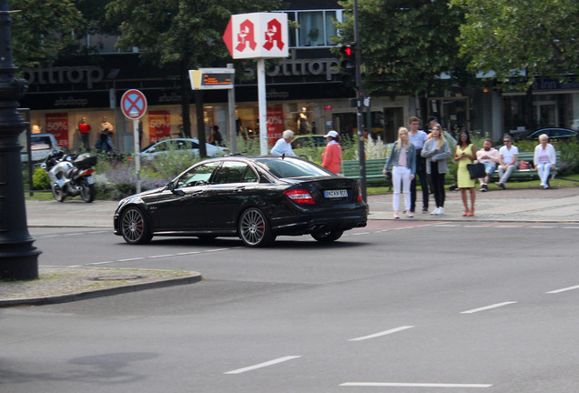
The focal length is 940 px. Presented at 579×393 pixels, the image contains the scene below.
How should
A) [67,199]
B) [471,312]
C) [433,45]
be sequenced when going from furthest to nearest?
[433,45] > [67,199] > [471,312]

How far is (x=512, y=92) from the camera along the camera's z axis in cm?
5512

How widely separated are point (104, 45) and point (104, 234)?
33730mm

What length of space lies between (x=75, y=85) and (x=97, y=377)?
151ft

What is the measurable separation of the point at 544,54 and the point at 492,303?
79.7 feet

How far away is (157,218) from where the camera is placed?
1673cm

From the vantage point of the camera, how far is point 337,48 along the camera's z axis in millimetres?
47719

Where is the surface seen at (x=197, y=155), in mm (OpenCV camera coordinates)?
(-2890, -1296, 29469)

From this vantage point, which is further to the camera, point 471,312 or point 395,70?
point 395,70

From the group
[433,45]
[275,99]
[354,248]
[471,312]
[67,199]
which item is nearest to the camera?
[471,312]

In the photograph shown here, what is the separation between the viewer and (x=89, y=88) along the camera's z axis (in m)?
51.2

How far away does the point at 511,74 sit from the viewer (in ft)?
121

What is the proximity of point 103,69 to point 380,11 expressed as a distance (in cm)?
1583

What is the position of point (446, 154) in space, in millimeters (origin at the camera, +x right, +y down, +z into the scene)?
(3243, -874, 19453)

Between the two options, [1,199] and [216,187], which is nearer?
[1,199]

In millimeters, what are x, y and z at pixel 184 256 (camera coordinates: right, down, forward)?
(-1639, 944, 14688)

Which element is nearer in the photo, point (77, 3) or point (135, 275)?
point (135, 275)

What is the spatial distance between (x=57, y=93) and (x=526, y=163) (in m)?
31.2

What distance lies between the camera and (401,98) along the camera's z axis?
55.2m

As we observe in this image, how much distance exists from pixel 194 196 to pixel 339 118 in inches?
1557

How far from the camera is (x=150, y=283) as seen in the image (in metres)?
11.1

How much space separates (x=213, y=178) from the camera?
52.8 feet

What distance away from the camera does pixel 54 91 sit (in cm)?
5075
